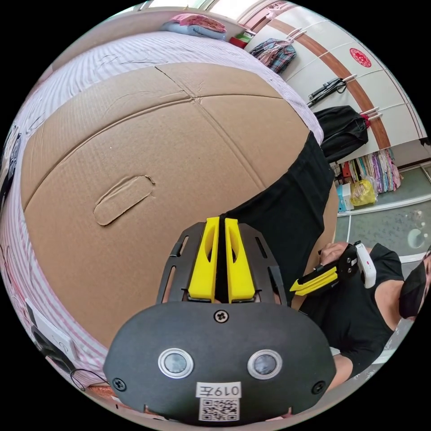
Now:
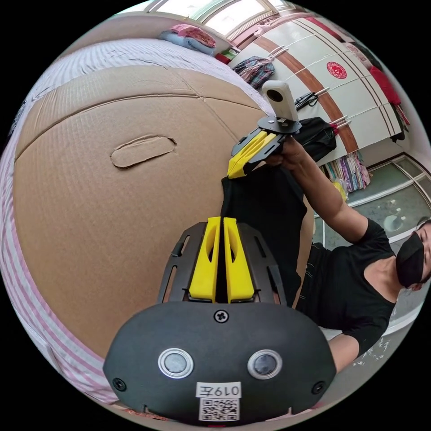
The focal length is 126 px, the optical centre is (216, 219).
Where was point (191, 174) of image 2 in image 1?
[170, 221]
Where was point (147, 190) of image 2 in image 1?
[128, 245]
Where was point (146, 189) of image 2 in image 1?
[126, 245]
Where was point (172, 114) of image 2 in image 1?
[153, 138]
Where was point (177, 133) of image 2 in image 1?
[156, 166]
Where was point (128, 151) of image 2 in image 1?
[106, 205]
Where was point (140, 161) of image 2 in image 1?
[119, 215]
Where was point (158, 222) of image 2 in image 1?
[140, 273]
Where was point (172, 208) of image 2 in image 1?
[151, 260]
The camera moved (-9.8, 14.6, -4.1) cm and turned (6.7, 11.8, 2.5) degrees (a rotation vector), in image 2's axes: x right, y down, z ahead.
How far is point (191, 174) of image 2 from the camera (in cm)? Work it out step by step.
In image 1: (170, 221)
Lens distortion: small
Without the rotation = (170, 221) rotated by (-6.7, -11.8, -2.5) degrees = (137, 240)
Shift in y = 240 - 174 = 66 px
Pixels from centre = 240 - 219 = 21 px
Depth = (focal length * move down - pixels from centre * move ahead) / shift = (126 * 14.6 - 21 * (-4.1)) / 66 = (1839.6 - (-86.1)) / 66 = 1925.7 / 66 = 29.2 cm
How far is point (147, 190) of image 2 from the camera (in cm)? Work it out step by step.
In image 1: (128, 245)
Lens distortion: too large to triangulate
Depth by eye: about 21.9 cm
